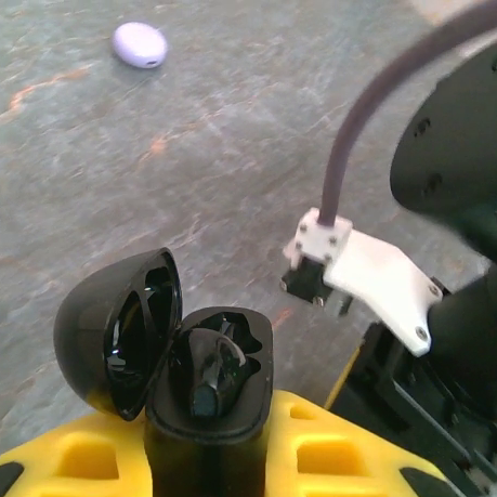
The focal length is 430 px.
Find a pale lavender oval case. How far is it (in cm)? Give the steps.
Location: (140, 46)
Edge pixels: (114, 32), (165, 57)
Apparent size = sqrt((165 - 114)**2 + (57 - 32)**2) = 57 px
Real size ~ 4.9 cm
Distance = focal length * real size / apparent size = 430 * 4.9 / 57 = 37.0 cm
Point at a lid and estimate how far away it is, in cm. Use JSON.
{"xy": [118, 319], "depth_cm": 7.0}
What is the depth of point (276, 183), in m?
0.368
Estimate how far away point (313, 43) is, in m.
0.518
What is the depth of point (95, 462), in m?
0.070
